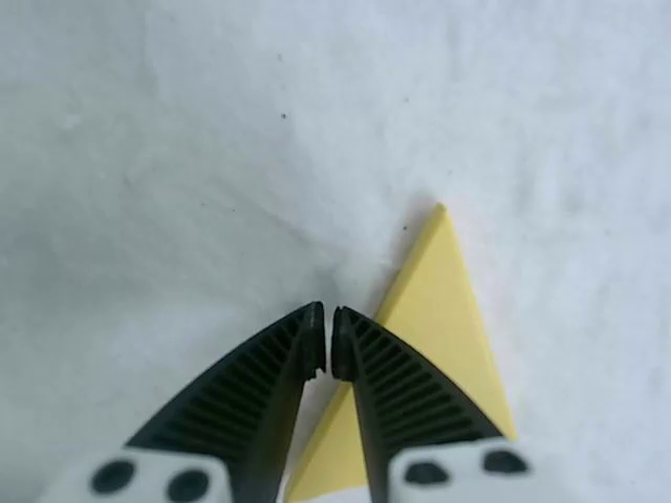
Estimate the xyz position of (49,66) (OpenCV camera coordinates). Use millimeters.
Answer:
(-66, -42, 113)

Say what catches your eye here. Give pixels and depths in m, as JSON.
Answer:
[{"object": "yellow triangle", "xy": [440, 315], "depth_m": 0.124}]

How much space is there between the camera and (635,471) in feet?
0.492

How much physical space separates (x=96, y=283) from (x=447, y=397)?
0.096 meters

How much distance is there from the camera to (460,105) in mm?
115

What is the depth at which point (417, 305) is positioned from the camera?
0.123 meters

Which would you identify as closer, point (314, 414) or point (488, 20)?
point (488, 20)

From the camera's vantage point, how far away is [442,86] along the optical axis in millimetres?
114

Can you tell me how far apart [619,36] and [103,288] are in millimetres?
144

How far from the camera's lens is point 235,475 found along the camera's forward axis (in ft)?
0.258

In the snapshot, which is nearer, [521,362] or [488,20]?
[488,20]

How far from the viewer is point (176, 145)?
0.118m

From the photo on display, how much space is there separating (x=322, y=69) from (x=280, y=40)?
0.038 ft

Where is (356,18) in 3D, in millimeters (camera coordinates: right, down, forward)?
(6, -52, 109)

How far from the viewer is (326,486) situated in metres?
0.139

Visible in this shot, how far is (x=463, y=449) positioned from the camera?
79 mm

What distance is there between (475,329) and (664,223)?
0.056 m
